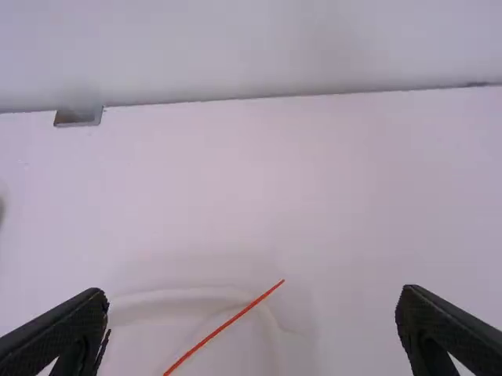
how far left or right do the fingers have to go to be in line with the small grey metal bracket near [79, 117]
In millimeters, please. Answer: left by 243 mm
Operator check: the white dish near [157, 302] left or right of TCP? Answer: left
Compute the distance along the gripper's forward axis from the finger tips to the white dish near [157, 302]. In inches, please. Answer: 5.5 in
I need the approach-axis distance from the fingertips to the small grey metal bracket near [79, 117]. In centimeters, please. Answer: 35.6 cm
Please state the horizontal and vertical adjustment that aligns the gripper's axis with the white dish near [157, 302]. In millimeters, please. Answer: left by 89 mm / down by 143 mm
